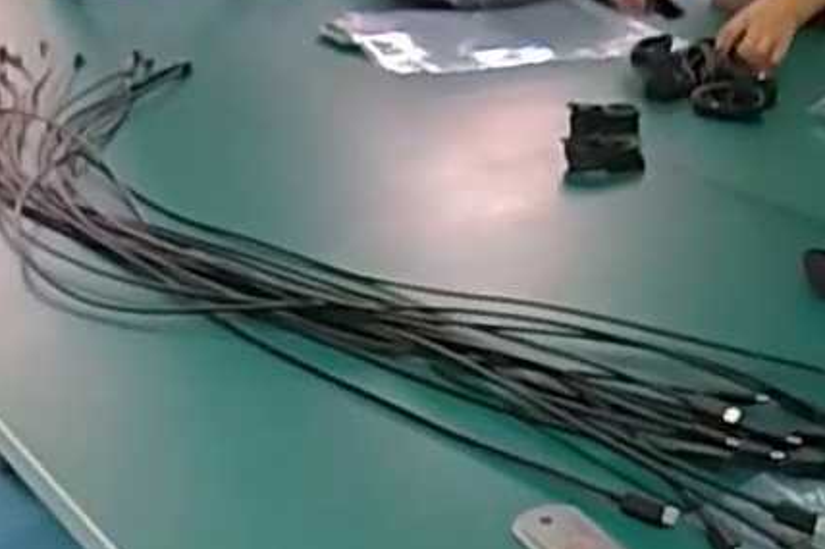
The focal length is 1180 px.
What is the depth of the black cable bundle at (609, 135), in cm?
108.0
